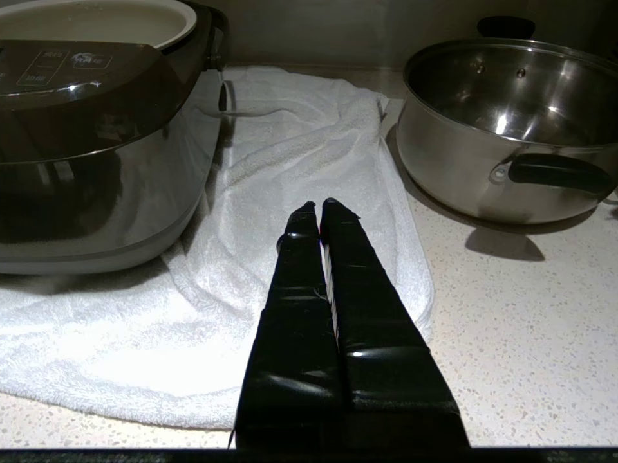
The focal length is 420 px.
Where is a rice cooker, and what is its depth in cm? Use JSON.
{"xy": [47, 136], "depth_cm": 25.9}
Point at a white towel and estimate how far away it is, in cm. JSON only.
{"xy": [121, 344], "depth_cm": 34.3}
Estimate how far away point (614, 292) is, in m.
0.400
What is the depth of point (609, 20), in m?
0.546
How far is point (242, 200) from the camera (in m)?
0.461
